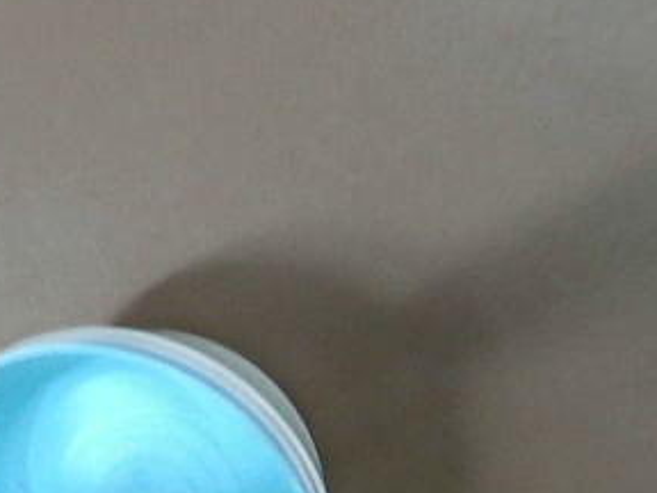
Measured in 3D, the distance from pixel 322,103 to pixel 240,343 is 7.2 centimeters.
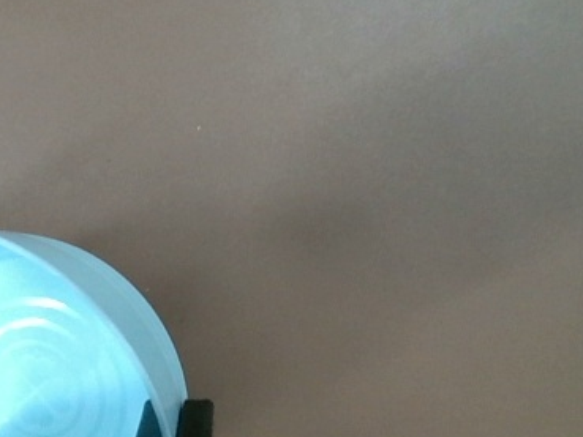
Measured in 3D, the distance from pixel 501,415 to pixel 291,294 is 14.2 centimeters.
